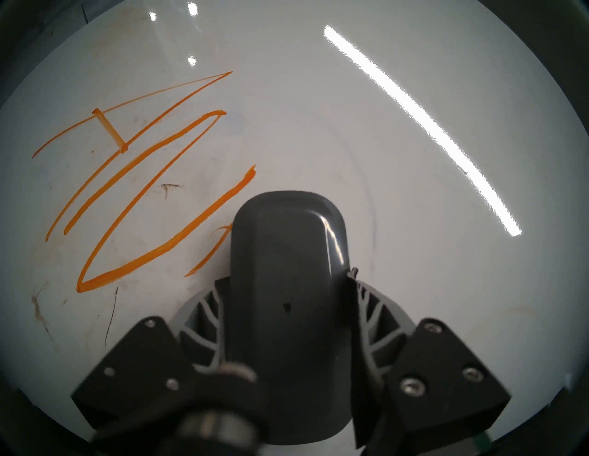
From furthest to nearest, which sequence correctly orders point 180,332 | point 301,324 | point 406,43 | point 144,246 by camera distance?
point 406,43 > point 144,246 > point 301,324 > point 180,332

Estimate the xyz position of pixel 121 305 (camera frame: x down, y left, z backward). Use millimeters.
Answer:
(48, 99, -117)

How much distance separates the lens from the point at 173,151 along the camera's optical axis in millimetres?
140

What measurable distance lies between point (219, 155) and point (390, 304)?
12.7 centimetres

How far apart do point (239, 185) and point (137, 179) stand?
6.7cm

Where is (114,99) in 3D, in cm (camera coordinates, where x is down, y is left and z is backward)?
(-9.5, 13.6, -14.6)

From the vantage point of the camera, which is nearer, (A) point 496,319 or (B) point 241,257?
(B) point 241,257

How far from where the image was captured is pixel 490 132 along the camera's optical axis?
0.544 ft

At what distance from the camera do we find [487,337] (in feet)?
0.418

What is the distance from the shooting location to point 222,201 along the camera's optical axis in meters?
0.135

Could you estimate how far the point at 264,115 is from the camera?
5.93 inches

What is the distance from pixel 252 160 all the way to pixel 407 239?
111 mm

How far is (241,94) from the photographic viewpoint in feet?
0.502

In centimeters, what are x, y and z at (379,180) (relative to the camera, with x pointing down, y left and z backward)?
(-2.9, -5.8, -14.6)

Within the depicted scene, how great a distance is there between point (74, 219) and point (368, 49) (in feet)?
0.862

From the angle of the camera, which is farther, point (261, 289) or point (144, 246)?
point (144, 246)

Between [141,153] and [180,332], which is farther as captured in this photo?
[141,153]

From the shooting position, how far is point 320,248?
10.9 centimetres

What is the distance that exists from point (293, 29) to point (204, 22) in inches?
3.19

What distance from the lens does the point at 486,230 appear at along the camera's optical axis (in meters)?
0.145

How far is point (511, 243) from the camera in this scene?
0.144 meters

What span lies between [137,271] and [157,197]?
0.046 metres

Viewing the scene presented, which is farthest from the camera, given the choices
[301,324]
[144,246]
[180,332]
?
[144,246]
